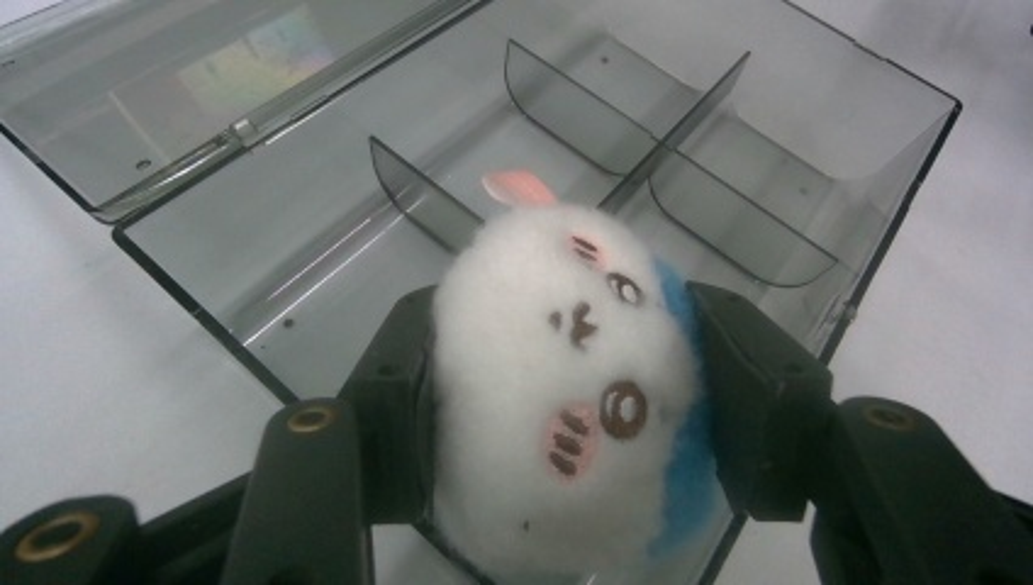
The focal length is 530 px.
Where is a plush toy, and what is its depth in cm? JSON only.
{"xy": [576, 481], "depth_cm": 6.7}
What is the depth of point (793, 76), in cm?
17.7
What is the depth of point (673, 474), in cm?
7.4
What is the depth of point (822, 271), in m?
0.149
